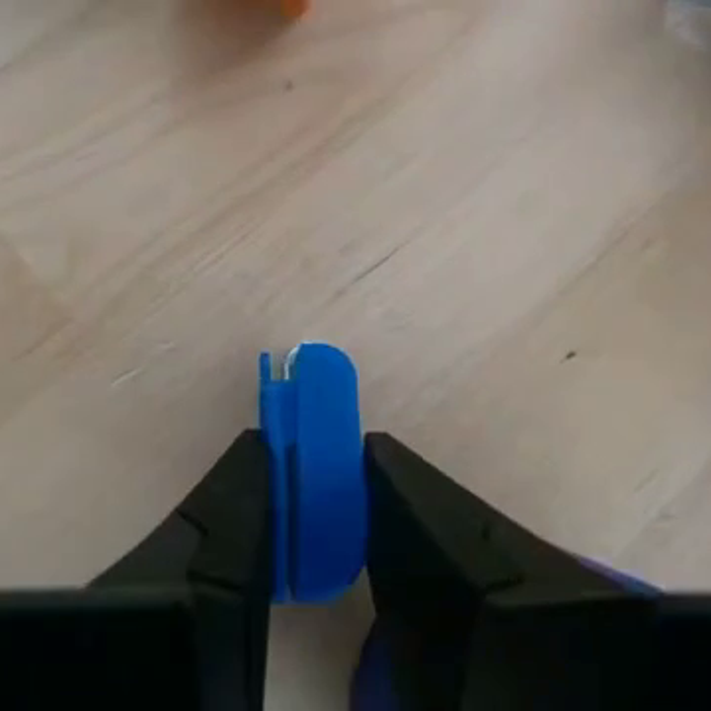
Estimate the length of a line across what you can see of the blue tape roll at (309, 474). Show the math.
True span ≈ 3.7 cm
Opposite edges: (304, 342), (325, 600)
Apparent span = √((325 - 304)² + (600 - 342)²) = 259 px
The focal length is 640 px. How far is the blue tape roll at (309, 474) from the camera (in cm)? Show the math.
Depth = focal length · true span / apparent span = 640 · 3.7 / 259 = 9.1 cm
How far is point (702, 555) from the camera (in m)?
0.116
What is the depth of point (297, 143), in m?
0.105
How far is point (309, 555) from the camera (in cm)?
8.8
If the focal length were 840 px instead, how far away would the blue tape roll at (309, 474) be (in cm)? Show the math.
Depth = focal length · true span / apparent span = 840 · 3.7 / 259 = 12.0 cm
